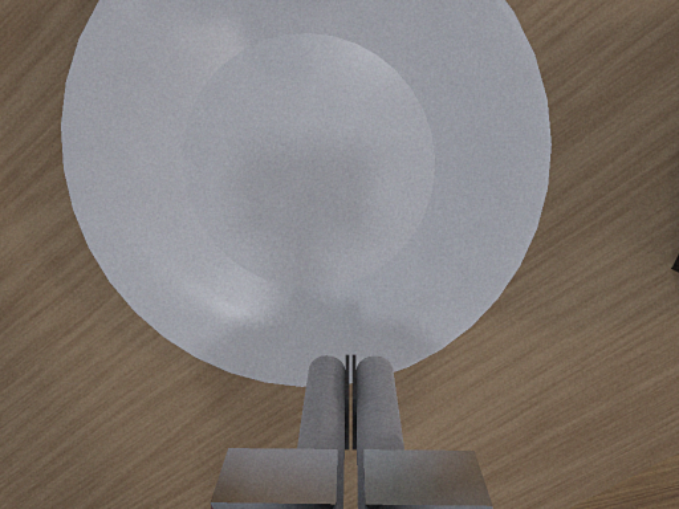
Operator: Is the spot at pixel (577, 92) or the spot at pixel (39, 440) the nearer one?
Robot: spot at pixel (577, 92)
Operator: How long would a straight line from the spot at pixel (267, 110) to the plate at (307, 171) be in cm? Digits only.
Robot: 2.9
Operator: Depth of the spot at pixel (267, 110) from the viewer in cm? Digits only.
Robot: 19.1
Operator: please estimate depth for the plate at (307, 171)
Answer in cm. Digits only.
Robot: 19.9
Operator: What's the range from the camera to the spot at pixel (133, 104) in cm? Digits only.
Robot: 18.4
Operator: dist the spot at pixel (208, 65) to the spot at pixel (39, 440) in cm? Digits only.
Robot: 21.0
